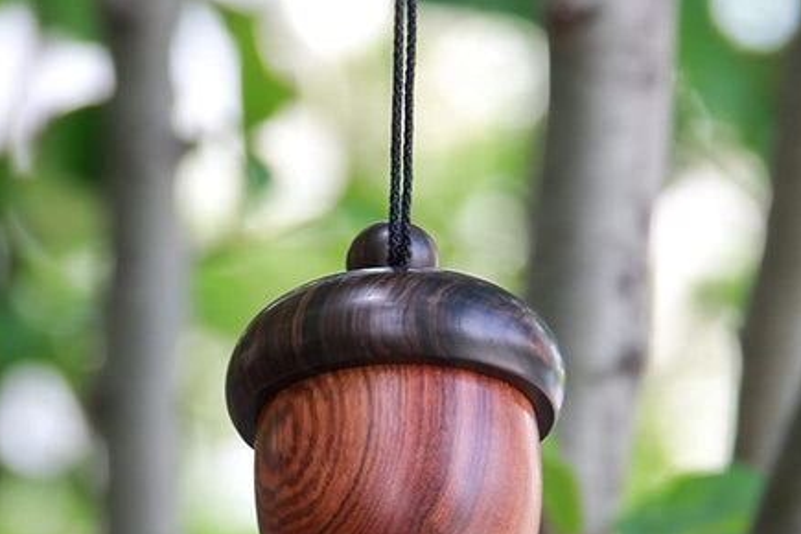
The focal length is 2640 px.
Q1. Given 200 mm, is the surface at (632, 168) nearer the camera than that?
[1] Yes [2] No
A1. [2]

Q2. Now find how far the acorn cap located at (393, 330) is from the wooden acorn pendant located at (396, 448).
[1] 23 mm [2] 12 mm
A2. [2]

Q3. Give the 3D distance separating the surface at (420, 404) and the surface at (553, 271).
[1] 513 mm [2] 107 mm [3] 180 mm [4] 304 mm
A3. [2]

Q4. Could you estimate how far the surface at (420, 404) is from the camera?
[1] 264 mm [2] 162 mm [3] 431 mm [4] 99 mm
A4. [1]

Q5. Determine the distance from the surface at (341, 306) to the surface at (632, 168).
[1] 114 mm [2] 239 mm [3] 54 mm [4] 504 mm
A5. [1]

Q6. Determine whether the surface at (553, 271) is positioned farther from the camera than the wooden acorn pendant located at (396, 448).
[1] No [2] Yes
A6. [2]

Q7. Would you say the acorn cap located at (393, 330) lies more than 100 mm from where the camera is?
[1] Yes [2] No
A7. [1]

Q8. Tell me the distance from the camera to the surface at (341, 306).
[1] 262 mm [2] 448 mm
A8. [1]

